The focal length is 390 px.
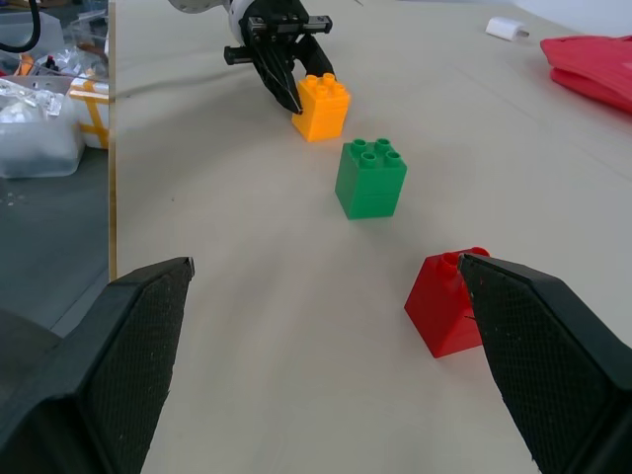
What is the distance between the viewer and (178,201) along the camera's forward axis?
244mm

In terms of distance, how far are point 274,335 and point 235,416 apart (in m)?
0.040

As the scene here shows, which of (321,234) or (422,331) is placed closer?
(422,331)

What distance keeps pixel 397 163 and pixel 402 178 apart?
1.0 centimetres

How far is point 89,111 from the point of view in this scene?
1.216m

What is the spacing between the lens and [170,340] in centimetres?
8.4

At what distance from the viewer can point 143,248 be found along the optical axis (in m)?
0.212

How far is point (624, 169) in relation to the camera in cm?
32.9

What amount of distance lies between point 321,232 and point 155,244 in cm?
9.5

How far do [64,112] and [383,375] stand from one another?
132.1 centimetres

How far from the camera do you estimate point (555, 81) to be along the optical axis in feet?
1.576

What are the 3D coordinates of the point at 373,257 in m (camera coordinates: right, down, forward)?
(0.037, 0.012, 0.224)

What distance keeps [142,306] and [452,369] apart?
0.149 meters

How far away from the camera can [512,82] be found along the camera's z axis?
0.462 meters

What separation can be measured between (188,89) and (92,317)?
1.112 ft

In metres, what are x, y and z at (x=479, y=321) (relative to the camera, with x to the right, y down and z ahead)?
(0.042, 0.021, 0.095)

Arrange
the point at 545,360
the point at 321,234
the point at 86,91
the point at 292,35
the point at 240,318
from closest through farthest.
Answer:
the point at 545,360
the point at 240,318
the point at 321,234
the point at 292,35
the point at 86,91

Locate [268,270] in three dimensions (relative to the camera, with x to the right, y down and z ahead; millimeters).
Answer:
(-22, 18, 209)

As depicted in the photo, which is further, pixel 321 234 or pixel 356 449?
pixel 321 234

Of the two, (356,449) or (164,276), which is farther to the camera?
(356,449)

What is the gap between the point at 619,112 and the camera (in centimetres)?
42.5

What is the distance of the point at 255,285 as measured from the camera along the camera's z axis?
20.0 centimetres

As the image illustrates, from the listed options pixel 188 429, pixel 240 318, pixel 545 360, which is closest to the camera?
pixel 545 360
